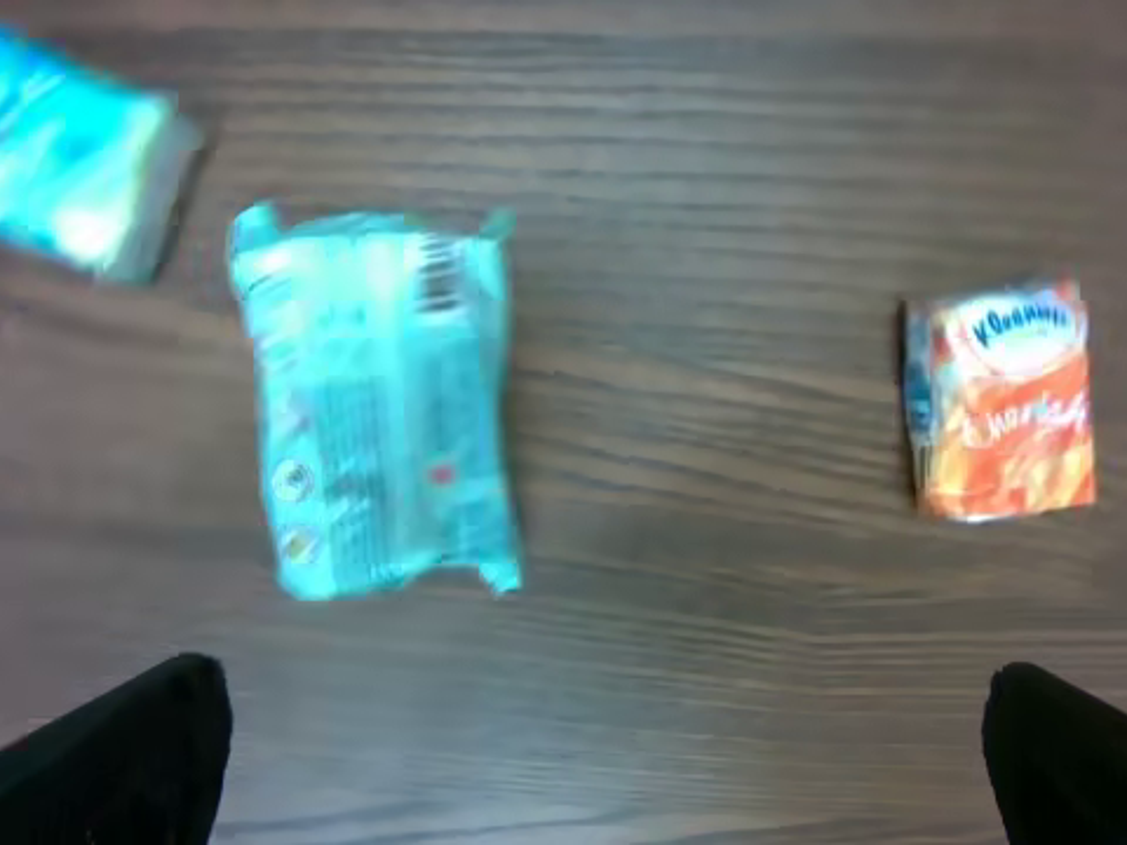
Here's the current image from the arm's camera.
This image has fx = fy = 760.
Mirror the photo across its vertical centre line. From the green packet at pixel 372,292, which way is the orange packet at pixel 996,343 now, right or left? Left
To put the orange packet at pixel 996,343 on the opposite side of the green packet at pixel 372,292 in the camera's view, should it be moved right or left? Left
